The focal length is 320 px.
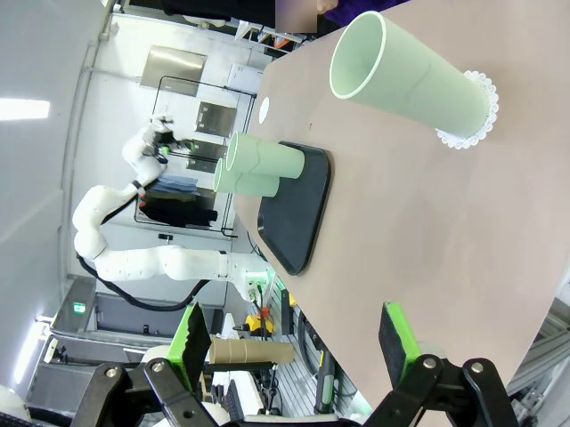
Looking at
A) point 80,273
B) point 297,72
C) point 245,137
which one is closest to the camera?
point 245,137

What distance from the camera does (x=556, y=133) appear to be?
21.1cm

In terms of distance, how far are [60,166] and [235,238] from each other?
2682mm

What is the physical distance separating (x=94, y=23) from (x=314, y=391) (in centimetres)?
457.5

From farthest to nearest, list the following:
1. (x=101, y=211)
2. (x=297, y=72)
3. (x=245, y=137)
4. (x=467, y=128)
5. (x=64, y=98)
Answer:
(x=64, y=98) > (x=101, y=211) > (x=297, y=72) > (x=245, y=137) > (x=467, y=128)

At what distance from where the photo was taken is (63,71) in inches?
107.41

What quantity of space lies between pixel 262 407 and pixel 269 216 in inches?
25.12

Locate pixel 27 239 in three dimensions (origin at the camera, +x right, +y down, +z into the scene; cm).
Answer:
(-285.8, 16.7, 271.5)

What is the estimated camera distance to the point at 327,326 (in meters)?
0.53

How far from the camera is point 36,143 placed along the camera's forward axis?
2574 millimetres

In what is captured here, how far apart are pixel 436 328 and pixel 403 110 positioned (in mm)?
235

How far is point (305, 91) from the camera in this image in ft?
2.50

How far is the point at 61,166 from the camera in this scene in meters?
3.42

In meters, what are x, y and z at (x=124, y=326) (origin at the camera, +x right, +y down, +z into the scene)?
(-2.752, 1.711, 4.773)

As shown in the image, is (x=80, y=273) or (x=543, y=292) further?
(x=80, y=273)

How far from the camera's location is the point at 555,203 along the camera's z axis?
212 millimetres

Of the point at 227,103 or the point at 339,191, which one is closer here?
the point at 339,191

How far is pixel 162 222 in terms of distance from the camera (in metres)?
4.33

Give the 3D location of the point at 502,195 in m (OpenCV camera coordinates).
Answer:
(0.211, -0.029, 0.267)

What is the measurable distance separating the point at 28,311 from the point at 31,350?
513mm

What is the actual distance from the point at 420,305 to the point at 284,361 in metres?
0.68

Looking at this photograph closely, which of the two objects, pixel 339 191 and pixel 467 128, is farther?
pixel 339 191

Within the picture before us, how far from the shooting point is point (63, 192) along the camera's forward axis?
3.66 meters
